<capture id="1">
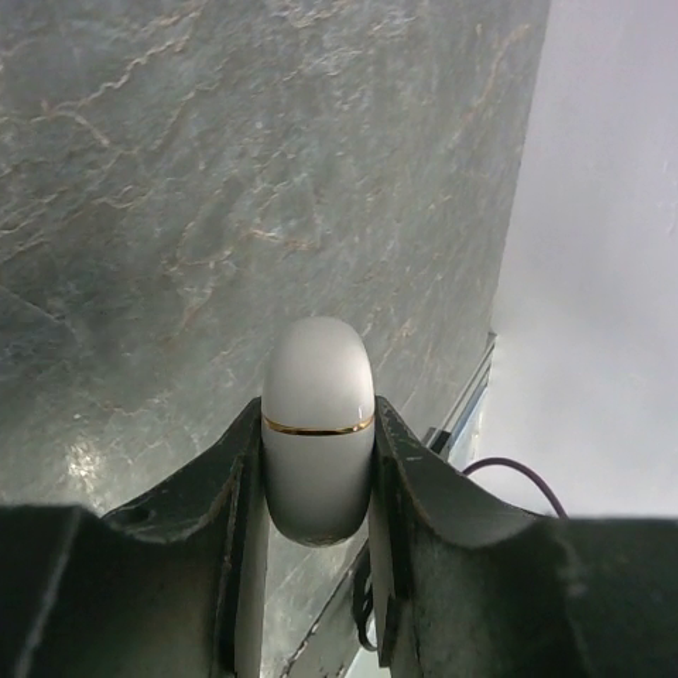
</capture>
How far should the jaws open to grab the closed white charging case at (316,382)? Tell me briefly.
About 0.9 inches, judging by the image.
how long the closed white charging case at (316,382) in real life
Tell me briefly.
close to 1.9 inches
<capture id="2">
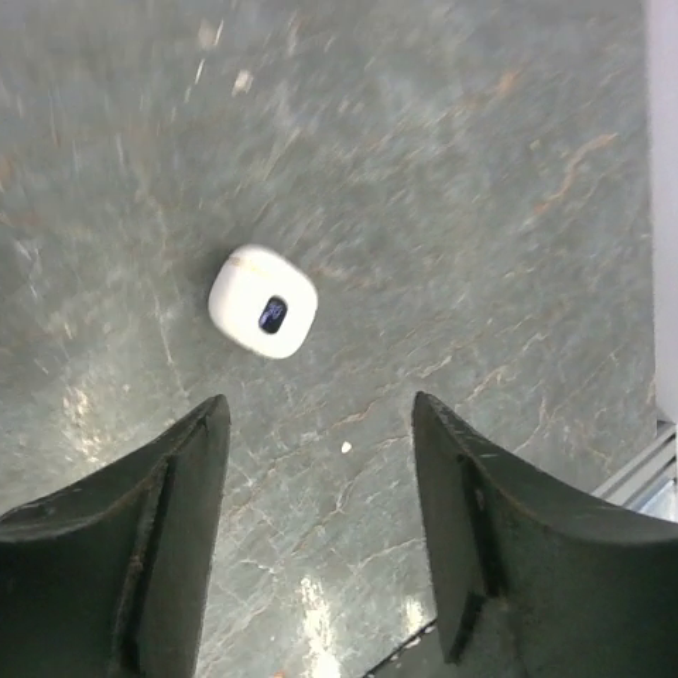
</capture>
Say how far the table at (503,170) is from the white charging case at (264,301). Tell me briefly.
Close to 9.8 inches.
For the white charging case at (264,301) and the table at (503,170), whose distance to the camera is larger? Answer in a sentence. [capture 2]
That would be the table.
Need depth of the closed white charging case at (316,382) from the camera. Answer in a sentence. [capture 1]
It's 4.2 inches away.
